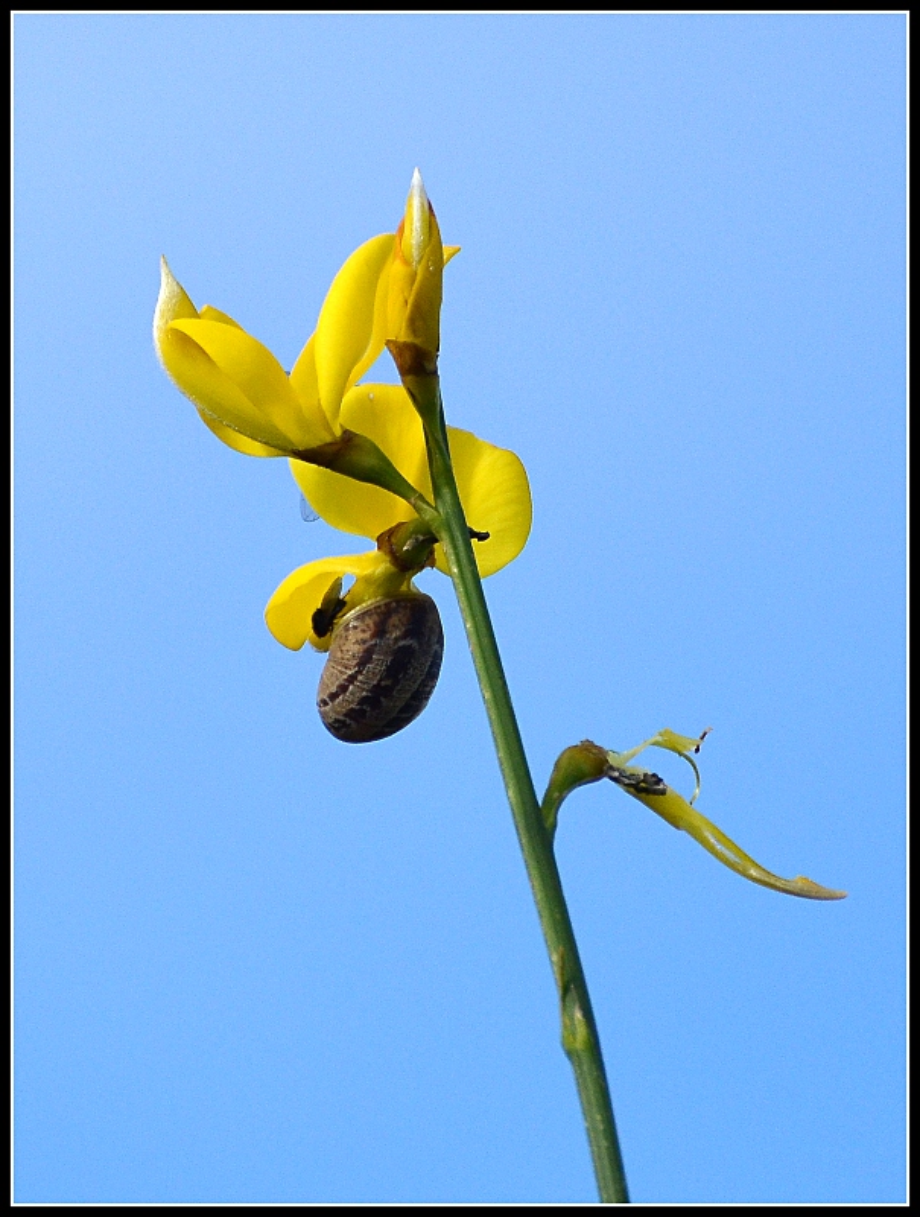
Q: What's the actual width across the snail shell at pixel <380, 668>?
A: 0.012 metres
Q: Before I go further, how long is the snail shell at pixel <380, 668>?
A: 0.018 metres
Q: Compute the depth of the green stem at pixel <528, 816> in camera coordinates.
A: 0.170 metres
